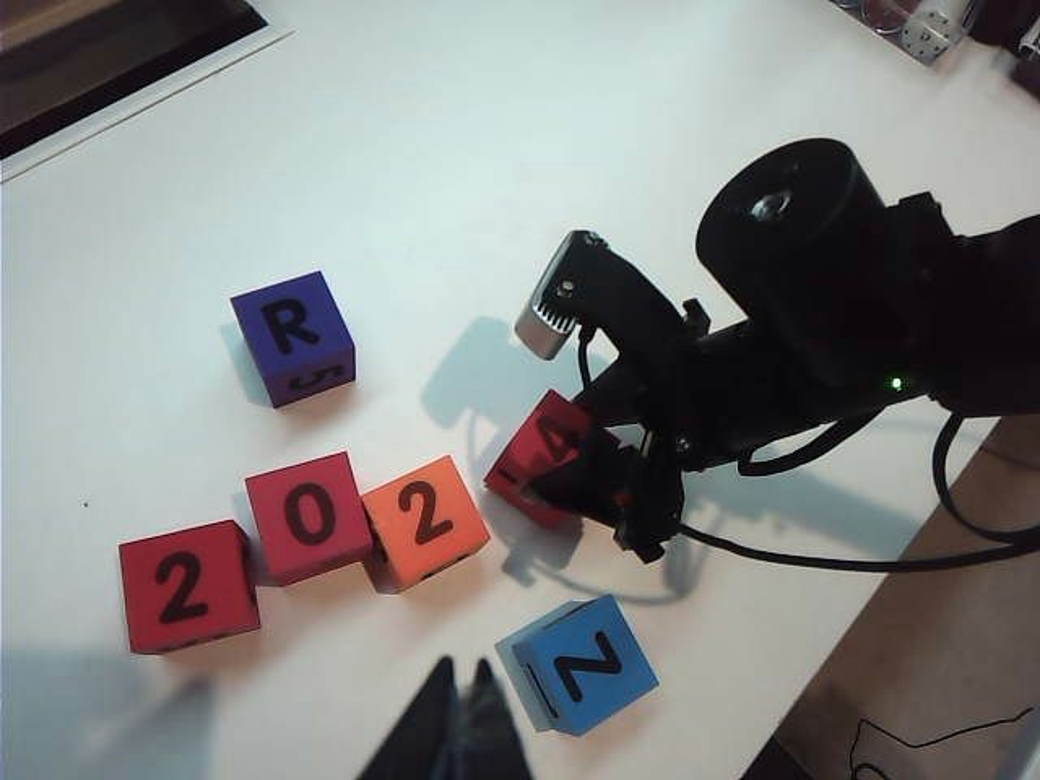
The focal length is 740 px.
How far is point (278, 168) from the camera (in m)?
0.487
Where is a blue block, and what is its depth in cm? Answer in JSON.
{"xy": [290, 320], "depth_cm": 40.0}
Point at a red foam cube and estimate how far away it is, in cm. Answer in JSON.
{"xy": [543, 446], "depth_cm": 39.9}
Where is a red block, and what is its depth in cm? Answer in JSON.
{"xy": [189, 593], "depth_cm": 34.4}
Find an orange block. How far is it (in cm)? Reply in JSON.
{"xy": [428, 524], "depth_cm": 37.8}
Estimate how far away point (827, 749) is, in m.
1.177
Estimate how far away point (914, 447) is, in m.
0.516
